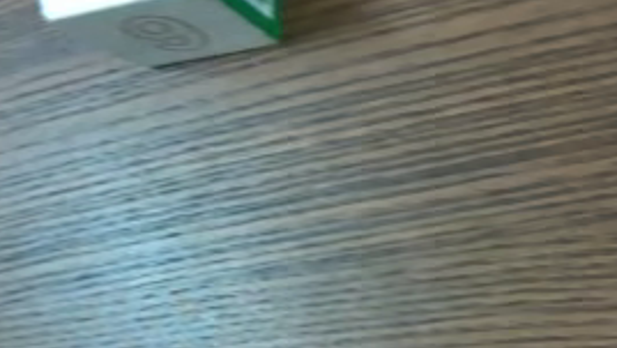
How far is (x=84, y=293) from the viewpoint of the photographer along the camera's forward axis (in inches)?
6.11

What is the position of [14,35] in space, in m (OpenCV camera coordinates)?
(-0.064, -0.030, 0.172)

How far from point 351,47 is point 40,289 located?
8.2cm

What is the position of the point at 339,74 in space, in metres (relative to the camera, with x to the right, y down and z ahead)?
(0.006, -0.018, 0.140)

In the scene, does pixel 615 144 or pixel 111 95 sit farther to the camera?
pixel 111 95

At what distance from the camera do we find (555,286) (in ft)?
0.391

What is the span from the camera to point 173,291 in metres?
0.147

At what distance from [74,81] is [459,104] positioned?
0.271ft

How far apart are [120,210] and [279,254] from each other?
3.7 cm

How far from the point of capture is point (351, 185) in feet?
0.446

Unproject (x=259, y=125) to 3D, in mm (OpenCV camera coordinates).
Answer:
(-9, -9, 145)

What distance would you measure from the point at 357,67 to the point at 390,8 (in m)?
0.012

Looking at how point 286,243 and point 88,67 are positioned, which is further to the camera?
point 88,67

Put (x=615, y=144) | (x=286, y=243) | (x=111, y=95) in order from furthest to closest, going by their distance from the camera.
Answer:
(x=111, y=95) > (x=286, y=243) > (x=615, y=144)

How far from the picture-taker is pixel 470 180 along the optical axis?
0.127 m

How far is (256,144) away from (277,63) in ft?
0.051

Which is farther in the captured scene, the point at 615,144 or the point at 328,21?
the point at 328,21

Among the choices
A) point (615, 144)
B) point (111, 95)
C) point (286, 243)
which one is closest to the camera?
point (615, 144)

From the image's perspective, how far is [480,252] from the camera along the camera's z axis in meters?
0.125

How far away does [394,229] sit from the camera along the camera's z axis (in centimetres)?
13.1

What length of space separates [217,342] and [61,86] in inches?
2.58

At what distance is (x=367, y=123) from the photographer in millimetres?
136

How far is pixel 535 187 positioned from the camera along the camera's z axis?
0.404 feet
